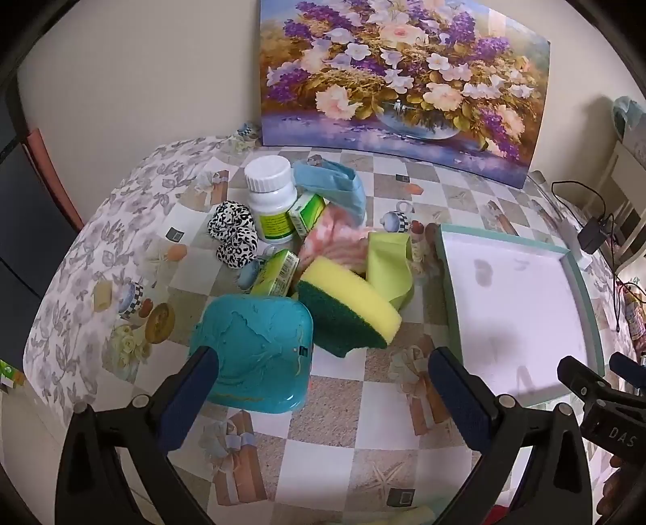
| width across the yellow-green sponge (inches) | 3.0 |
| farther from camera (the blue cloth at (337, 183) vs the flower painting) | flower painting |
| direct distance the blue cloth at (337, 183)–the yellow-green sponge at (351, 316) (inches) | 5.5 |
